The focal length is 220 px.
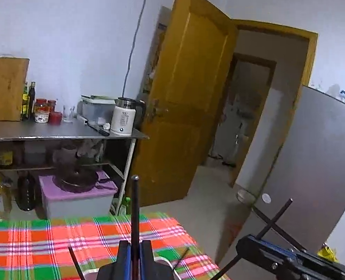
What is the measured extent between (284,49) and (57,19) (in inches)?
109.24

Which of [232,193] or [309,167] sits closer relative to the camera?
[309,167]

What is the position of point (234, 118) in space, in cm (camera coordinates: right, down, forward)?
(118.7, -45.5, 402.0)

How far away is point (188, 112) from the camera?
6.131 ft

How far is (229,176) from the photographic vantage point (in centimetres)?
359.4

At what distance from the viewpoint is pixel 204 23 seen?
162.0 cm

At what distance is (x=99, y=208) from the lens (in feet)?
4.67

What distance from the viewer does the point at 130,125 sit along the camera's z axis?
1389mm

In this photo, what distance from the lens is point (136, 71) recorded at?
5.920 feet

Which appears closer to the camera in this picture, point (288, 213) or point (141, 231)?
point (141, 231)

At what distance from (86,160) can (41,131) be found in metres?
0.53

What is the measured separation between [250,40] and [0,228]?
358.9 cm

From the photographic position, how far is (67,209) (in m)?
1.24

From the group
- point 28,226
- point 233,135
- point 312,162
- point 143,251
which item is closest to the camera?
point 143,251

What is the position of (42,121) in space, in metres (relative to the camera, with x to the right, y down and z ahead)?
(-0.854, -0.165, 1.258)

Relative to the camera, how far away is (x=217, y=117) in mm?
3592

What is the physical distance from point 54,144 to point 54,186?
330mm
